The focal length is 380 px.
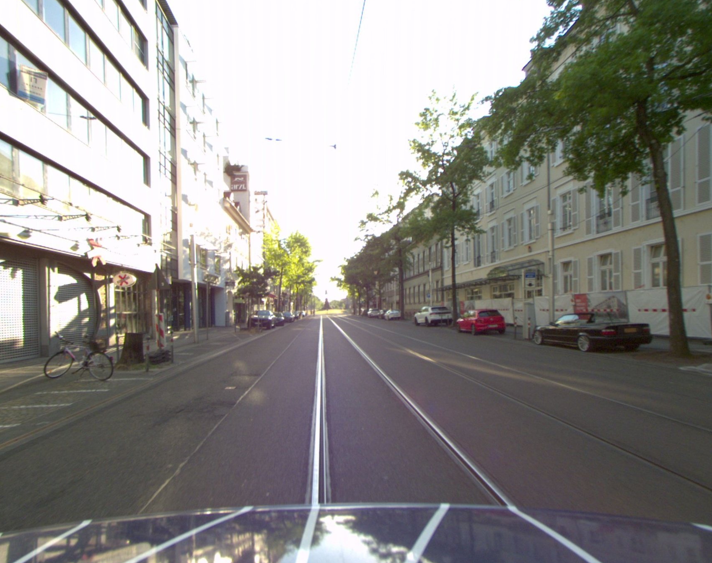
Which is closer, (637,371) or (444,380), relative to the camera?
(444,380)

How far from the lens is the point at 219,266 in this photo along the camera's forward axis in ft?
110

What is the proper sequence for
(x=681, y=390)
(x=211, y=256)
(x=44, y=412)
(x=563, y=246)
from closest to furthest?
(x=44, y=412), (x=681, y=390), (x=563, y=246), (x=211, y=256)

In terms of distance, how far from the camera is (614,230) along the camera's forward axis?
19.9 m

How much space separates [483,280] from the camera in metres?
29.6

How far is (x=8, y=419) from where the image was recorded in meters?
5.53

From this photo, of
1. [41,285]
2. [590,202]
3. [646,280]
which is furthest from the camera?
[590,202]

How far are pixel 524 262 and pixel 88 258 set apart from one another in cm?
2607

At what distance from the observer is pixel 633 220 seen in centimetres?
1865

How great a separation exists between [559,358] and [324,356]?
741cm

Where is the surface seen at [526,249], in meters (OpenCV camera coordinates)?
(11.30, -2.01, 27.60)

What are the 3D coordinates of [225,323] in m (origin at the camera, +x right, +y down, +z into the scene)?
(-12.52, 3.95, 34.55)

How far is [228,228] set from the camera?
121 ft

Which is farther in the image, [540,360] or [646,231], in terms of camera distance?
[646,231]

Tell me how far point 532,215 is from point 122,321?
2611 cm

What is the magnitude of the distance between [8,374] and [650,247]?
78.3 feet

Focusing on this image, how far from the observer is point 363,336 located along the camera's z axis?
70.7 feet

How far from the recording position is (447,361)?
37.9 feet

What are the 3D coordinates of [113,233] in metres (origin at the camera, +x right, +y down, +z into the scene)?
(-10.49, -2.06, 15.55)

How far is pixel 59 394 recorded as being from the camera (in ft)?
23.8

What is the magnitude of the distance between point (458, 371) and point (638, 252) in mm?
13356

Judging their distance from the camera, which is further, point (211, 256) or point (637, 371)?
point (211, 256)

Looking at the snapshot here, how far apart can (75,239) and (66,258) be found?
798mm
